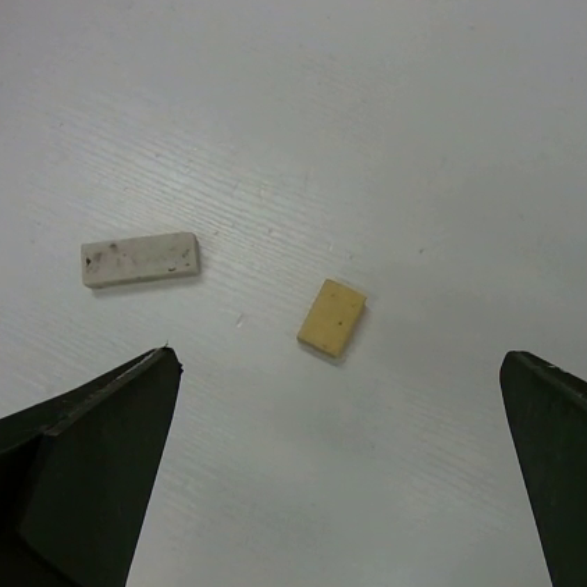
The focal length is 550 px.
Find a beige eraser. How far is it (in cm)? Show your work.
Pixel: (330, 323)
Edge pixels: (317, 350), (349, 286)
Size in pixels = √((349 - 317)² + (350 - 286)²) = 72 px
Physical size ≈ 3.4 cm
Distance = focal length × physical size / size in pixels = 550 × 3.4 / 72 = 26.0 cm
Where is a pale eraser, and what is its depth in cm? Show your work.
Pixel: (160, 256)
Edge pixels: (82, 267), (198, 252)
Size in pixels = √((198 - 82)² + (267 - 252)²) = 117 px
Physical size ≈ 5.5 cm
Distance = focal length × physical size / size in pixels = 550 × 5.5 / 117 = 25.9 cm
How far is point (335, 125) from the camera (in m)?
0.295
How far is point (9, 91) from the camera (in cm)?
28.8
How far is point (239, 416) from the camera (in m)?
0.255
